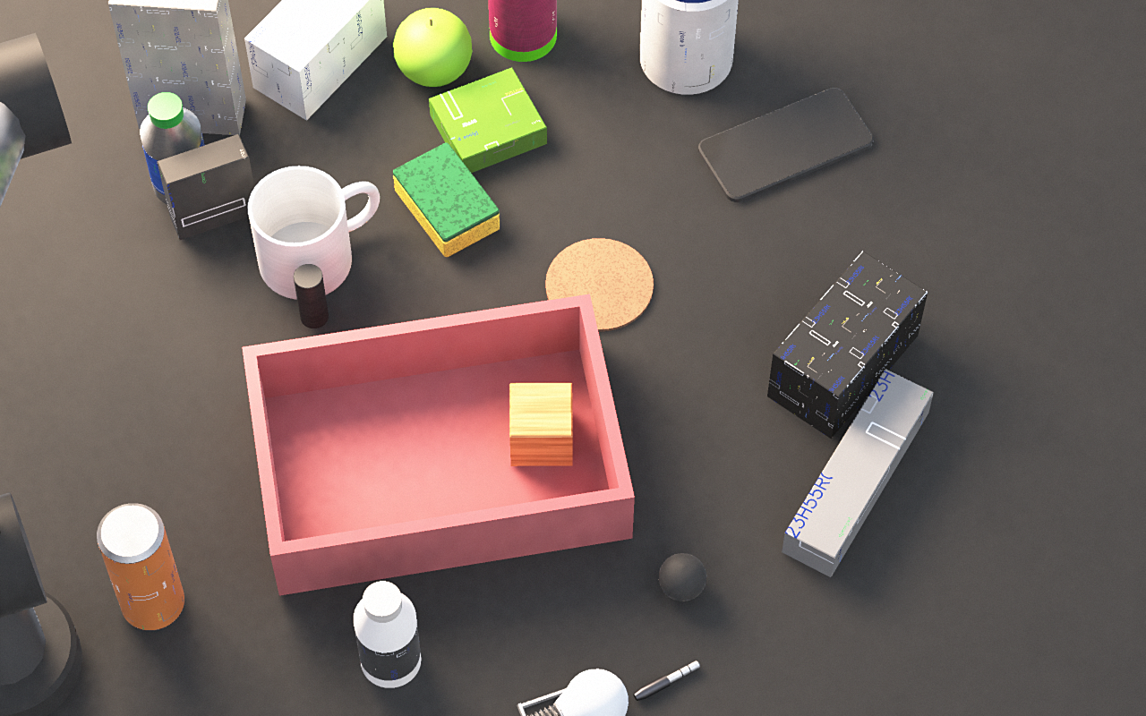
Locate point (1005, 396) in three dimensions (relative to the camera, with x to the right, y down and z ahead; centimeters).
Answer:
(37.8, 3.4, 223.0)

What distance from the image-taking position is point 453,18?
93.14 inches

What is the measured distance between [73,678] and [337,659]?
214 millimetres

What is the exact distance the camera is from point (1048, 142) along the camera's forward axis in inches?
93.27

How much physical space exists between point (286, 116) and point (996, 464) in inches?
28.72

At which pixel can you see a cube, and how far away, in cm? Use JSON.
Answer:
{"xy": [541, 424], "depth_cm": 215.1}

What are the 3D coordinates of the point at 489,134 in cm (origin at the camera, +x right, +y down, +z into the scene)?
(-7.7, -20.5, 233.9)

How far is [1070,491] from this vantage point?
85.92 inches

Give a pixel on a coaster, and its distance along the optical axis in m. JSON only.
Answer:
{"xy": [603, 279], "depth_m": 2.286}

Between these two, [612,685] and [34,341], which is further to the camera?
[34,341]

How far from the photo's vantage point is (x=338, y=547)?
2.076 metres

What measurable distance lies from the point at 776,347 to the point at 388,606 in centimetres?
46.2

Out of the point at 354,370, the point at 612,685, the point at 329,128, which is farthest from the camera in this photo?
the point at 329,128

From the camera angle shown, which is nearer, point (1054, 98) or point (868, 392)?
point (868, 392)

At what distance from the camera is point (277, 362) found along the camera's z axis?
2178 millimetres

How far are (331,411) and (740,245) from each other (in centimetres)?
40.1

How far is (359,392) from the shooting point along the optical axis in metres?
2.228

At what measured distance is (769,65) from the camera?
7.920ft

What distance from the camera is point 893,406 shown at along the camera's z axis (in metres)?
2.181
